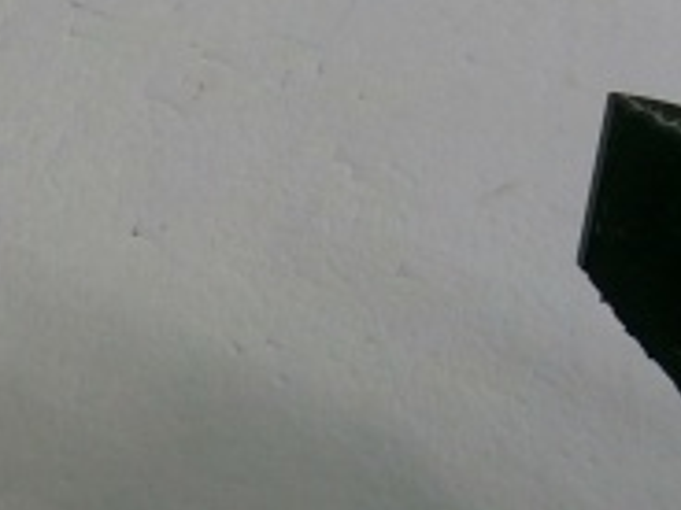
(1) What's the z-distance of the spot at pixel [190, 364] from the camera? A rough figure will do. Tell me briefly.
Solution: The distance from the camera to the spot at pixel [190, 364] is 14 cm.
(2) Give the depth of the spot at pixel [360, 230] relative to the camera. A rough figure will do. Tell me briefly.
Solution: Relative to the camera, the spot at pixel [360, 230] sits at a depth of 17 cm.
(3) Need depth of the spot at pixel [175, 419] from the camera. A rough figure will do. Tell me briefly.
Solution: The spot at pixel [175, 419] has a depth from the camera of 14 cm.
(4) How much distance separates the camera from the spot at pixel [564, 79]? A rough figure will do. Tell me briefly.
Solution: The distance between the lens and the spot at pixel [564, 79] is 20 cm.
(5) Let me know the depth of the spot at pixel [468, 345]. A rough figure will do. Tell me briefly.
Solution: The spot at pixel [468, 345] has a depth from the camera of 15 cm.
